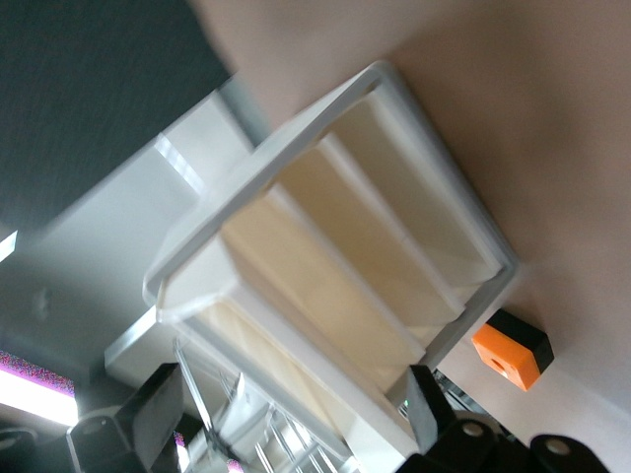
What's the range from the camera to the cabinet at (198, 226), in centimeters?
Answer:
32.3
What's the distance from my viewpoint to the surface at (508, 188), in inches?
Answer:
13.9
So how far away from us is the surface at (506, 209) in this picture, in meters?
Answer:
0.378
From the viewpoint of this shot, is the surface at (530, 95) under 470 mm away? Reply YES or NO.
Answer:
YES
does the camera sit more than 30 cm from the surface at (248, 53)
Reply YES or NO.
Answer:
YES
